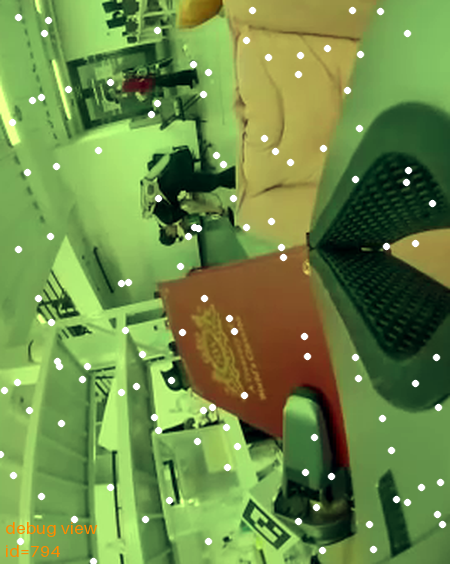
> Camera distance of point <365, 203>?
84 mm.
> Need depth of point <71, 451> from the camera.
1115 mm.
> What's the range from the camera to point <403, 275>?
99 mm.
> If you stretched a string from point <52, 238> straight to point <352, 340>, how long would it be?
3954 mm.
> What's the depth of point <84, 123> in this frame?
4053 mm.
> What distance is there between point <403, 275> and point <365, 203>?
39 mm.
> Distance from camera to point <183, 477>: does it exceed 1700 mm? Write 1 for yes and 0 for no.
0
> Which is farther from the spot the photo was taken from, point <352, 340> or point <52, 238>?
Point <52, 238>.
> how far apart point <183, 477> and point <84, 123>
5800 mm.
